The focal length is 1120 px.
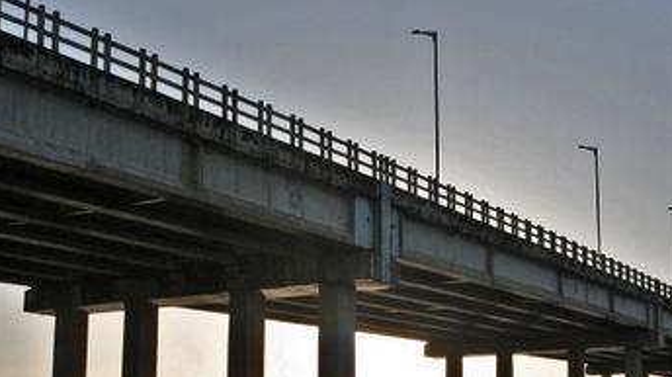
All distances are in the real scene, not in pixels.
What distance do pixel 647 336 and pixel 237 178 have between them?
44.1 meters

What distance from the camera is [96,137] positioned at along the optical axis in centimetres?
2940

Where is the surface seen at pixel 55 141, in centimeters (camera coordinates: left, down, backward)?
(700, -116, -2803)

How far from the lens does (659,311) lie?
71.7 meters

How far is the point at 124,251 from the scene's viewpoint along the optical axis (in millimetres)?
42522

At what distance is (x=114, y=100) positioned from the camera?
29.6 m

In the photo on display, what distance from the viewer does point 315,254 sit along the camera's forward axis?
138 ft

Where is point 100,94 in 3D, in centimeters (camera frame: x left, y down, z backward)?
(608, -241, -2911)

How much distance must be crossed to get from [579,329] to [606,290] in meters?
7.86

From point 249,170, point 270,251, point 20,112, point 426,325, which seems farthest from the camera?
point 426,325

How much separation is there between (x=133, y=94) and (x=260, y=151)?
6045mm

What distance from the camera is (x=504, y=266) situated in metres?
51.1

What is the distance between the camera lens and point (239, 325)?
43239mm

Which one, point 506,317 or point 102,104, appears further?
point 506,317

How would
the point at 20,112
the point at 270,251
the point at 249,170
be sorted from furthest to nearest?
the point at 270,251, the point at 249,170, the point at 20,112

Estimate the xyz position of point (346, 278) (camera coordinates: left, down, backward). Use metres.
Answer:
(-0.40, 3.34, -41.48)

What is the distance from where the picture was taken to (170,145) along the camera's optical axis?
3215cm

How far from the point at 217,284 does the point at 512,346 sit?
32.8m

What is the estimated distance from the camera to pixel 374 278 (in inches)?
1634

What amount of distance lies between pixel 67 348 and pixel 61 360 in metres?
0.59

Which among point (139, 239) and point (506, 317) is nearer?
point (139, 239)

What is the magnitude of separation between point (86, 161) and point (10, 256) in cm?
1509

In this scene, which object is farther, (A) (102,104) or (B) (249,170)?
(B) (249,170)
